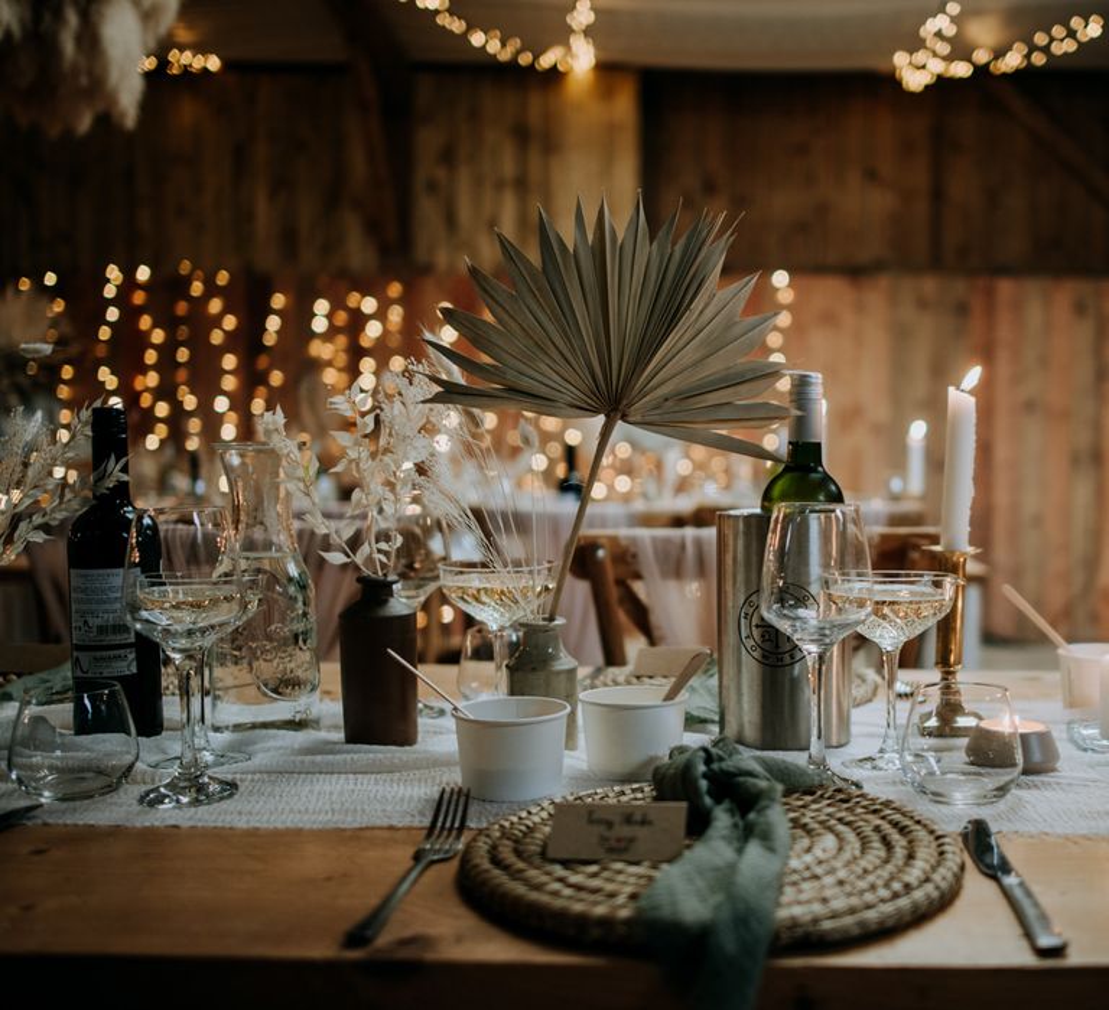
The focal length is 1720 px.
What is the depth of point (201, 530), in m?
1.477
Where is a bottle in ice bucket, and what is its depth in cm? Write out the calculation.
Position in the image: (740, 615)
Edges: (768, 748), (792, 372)
Size in the image = √((792 - 768)² + (748 - 372)²) = 377 px
True size ≈ 32.8 cm
Depth = focal length × true size / size in the image = 1720 × 32.8 / 377 = 149.6 cm
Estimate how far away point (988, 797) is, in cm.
134.1
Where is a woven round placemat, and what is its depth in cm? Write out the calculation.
Position in the image: (815, 901)
Edges: (459, 879), (962, 866)
Size in the image = √((962 - 459)² + (879 - 866)²) = 503 px
True size ≈ 34.0 cm
Depth = focal length × true size / size in the image = 1720 × 34.0 / 503 = 116.3 cm
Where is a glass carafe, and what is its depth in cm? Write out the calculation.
Position in the image: (282, 615)
Edges: (259, 445), (270, 727)
Size in the image = √((270 - 259)² + (727 - 445)²) = 282 px
True size ≈ 26.0 cm
Depth = focal length × true size / size in the image = 1720 × 26.0 / 282 = 158.6 cm
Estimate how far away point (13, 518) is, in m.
1.473
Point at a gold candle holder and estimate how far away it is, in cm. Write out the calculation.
Position in the image: (952, 650)
Edges: (950, 735), (952, 550)
Size in the image = √((952 - 950)² + (735 - 550)²) = 185 px
True size ≈ 16.6 cm
Depth = focal length × true size / size in the image = 1720 × 16.6 / 185 = 154.3 cm
